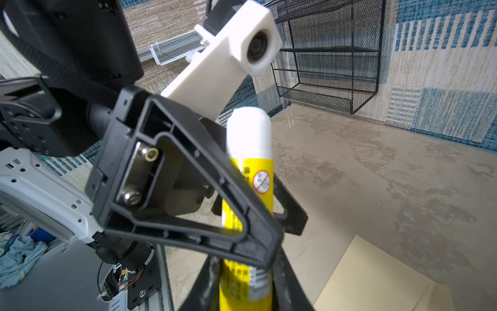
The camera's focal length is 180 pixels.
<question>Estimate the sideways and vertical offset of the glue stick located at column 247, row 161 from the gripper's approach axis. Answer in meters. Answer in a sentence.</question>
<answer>The gripper should go 0.002 meters right and 0.048 meters up.</answer>
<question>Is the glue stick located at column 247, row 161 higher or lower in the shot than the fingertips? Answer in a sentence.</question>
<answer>The glue stick located at column 247, row 161 is higher in the shot.</answer>
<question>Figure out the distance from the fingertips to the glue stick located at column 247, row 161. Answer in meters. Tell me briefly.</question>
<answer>0.049 meters, roughly.</answer>
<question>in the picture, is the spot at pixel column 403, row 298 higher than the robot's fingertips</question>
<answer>No.</answer>
